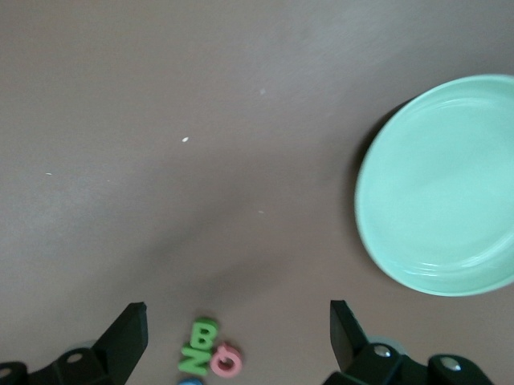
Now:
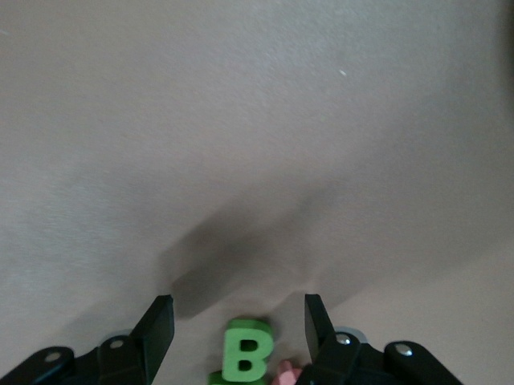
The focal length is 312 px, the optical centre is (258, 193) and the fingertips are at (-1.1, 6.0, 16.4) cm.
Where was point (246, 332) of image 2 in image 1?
[204, 325]
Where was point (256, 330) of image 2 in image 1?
[209, 325]
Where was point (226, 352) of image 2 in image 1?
[193, 334]
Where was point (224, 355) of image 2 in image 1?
[192, 335]
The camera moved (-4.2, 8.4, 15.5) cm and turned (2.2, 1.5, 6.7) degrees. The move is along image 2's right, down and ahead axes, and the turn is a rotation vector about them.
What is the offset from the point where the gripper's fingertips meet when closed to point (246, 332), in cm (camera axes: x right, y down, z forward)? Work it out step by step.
Match in image 1: (204, 325)
Lens distortion: small
Without the rotation = (204, 325) rotated by (-2.2, -1.5, -6.7) degrees = (211, 346)
Disparity in x = 211 - 246 = -35 px
Pixels from centre = 211 - 258 = -47 px
Depth = (focal length * move right - pixels from centre * move ahead) / disparity = (312 * (-4.2) - (-47) * 15.5) / (-35) = (-1310.4 - (-728.5)) / (-35) = -581.9 / (-35) = 16.6 cm
Right of the camera = (x - centre x) * depth / focal length = (246 - 258) * 16.6 / 312 = -0.6 cm
Down from the camera = (y - centre y) * depth / focal length = (332 - 193) * 16.6 / 312 = 7.4 cm
Offset = (right, down, depth) - fingertips = (-0.6, 7.4, 16.6) - (-1.1, 6.0, 16.4) = (0.5, 1.4, 0.2) cm
Is that point where the fingertips would close? maybe
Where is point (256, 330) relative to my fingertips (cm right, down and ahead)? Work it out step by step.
Match in image 1: (209, 325)
Lens distortion: small
Without the rotation = (209, 325) rotated by (-2.2, -1.5, -6.7) degrees = (216, 345)
Disparity in x = 216 - 256 = -40 px
Pixels from centre = 216 - 258 = -42 px
Depth = (focal length * move right - pixels from centre * move ahead) / disparity = (312 * (-4.2) - (-42) * 15.5) / (-40) = (-1310.4 - (-651)) / (-40) = -659.4 / (-40) = 16.5 cm
Right of the camera = (x - centre x) * depth / focal length = (256 - 258) * 16.5 / 312 = -0.1 cm
Down from the camera = (y - centre y) * depth / focal length = (330 - 193) * 16.5 / 312 = 7.2 cm
Offset = (right, down, depth) - fingertips = (-0.1, 7.2, 16.5) - (-1.1, 6.0, 16.4) = (1.0, 1.2, 0.1) cm
Is that point where the fingertips would close? maybe
